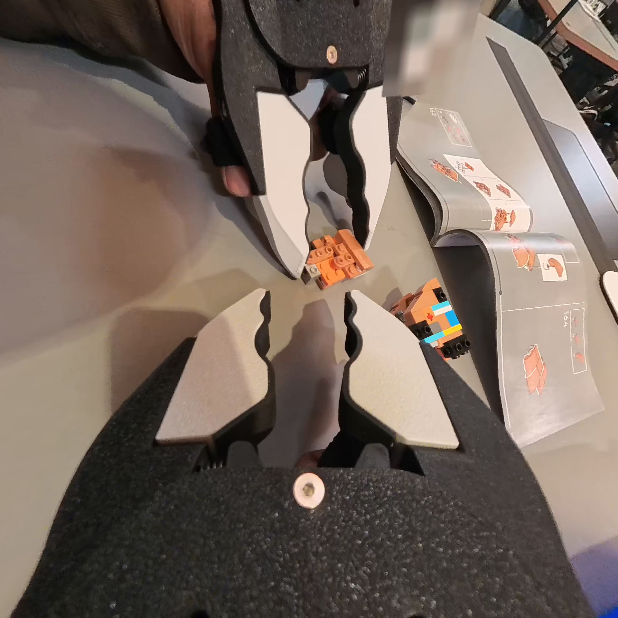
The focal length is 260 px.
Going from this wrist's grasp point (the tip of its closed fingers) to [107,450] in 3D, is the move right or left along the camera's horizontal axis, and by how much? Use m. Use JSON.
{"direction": "left", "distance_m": 0.046}

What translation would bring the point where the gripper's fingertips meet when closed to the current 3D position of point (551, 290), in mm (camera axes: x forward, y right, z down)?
(64, 195, -7)

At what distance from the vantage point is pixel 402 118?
27.7cm

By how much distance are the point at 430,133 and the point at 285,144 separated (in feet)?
0.798

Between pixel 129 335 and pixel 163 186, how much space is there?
0.319 ft

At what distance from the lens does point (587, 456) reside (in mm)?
204

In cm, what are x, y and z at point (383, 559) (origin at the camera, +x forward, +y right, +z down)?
(4.2, 1.2, 4.0)

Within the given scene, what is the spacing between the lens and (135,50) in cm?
16.1

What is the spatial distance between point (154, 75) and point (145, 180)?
98 mm

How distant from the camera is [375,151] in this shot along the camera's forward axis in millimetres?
152

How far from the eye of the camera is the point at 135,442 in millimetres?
61

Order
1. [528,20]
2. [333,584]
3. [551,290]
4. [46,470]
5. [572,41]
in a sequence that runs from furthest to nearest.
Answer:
[528,20] → [572,41] → [551,290] → [46,470] → [333,584]

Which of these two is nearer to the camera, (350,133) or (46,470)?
(46,470)

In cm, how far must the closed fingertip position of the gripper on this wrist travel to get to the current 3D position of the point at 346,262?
4.4

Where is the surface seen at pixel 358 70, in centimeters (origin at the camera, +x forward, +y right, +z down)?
(13.0, 2.5, -12.0)

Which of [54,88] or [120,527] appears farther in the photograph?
[54,88]

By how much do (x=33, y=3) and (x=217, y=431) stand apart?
0.825 feet

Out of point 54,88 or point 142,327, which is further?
point 54,88

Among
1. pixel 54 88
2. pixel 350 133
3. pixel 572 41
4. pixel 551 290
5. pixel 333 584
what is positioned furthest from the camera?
pixel 572 41

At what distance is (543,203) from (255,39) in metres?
0.382

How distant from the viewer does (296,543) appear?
0.043m

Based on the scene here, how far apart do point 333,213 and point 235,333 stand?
0.145 meters

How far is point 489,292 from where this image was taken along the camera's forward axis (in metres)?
0.232

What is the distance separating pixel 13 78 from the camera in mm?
156

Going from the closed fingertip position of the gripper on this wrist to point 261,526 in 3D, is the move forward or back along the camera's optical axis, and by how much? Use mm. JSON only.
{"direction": "back", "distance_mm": 99}

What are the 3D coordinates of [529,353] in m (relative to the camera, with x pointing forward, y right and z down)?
(0.197, 0.168, 0.034)

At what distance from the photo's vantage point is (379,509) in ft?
0.156
